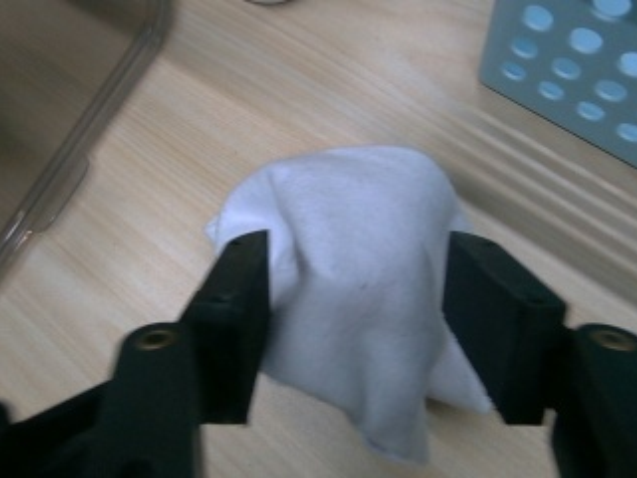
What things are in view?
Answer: In view are a crumpled white cloth item, black gripper jaws, part of a blue item with round holes, a clear plastic-looking item at the left, and a light wood-grain surface.
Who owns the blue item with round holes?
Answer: I can't tell from the photo who owns it.
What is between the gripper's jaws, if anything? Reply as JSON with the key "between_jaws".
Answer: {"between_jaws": "white cloth item"}
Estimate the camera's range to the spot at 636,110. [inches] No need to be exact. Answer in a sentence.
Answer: Along the camera's viewing axis, the spot at 636,110 is 5 in out.
